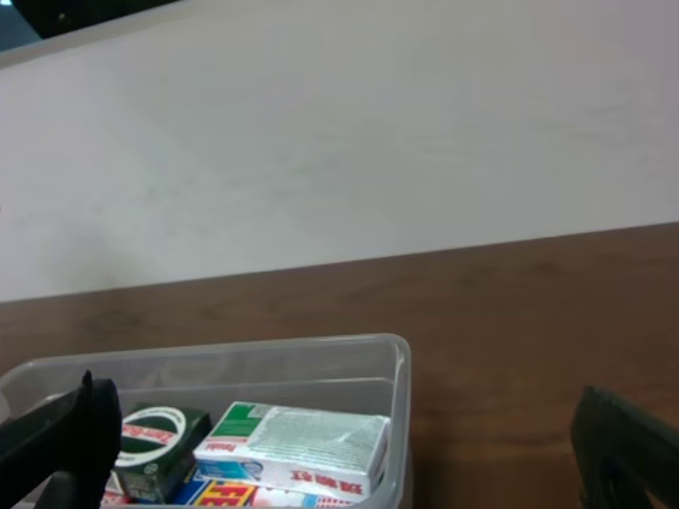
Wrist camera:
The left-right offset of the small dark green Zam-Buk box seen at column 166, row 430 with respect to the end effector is 12.8 cm to the left.
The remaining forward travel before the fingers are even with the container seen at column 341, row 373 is 18.2 cm.
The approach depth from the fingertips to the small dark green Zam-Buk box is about 16.9 cm.
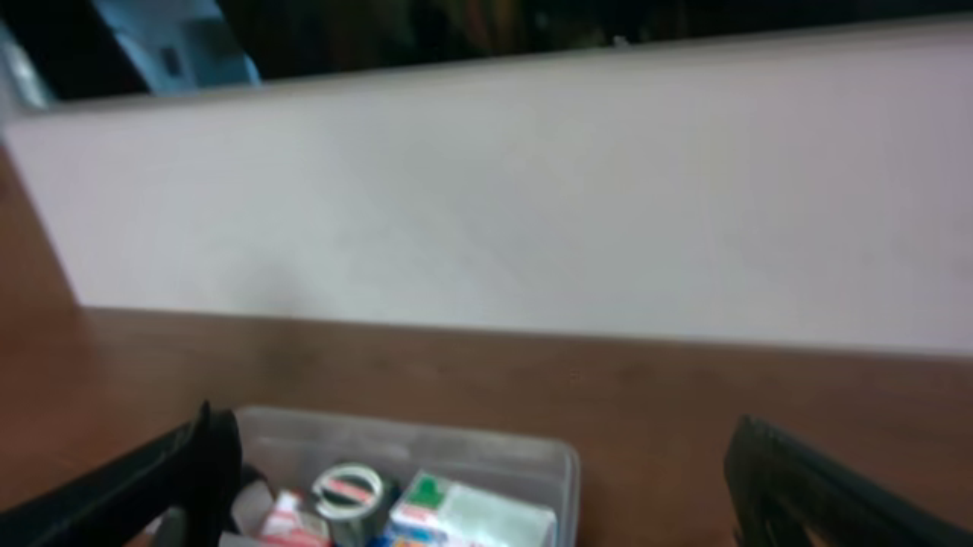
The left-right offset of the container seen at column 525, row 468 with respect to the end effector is 3.4 cm to the right.
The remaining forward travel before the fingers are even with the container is 23.1 cm.
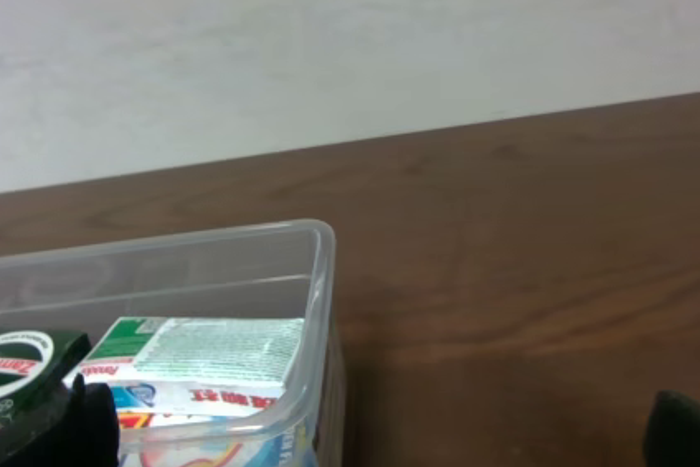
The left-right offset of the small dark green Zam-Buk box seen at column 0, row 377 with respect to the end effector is 20.0 cm to the left.
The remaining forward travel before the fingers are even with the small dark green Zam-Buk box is 14.9 cm.
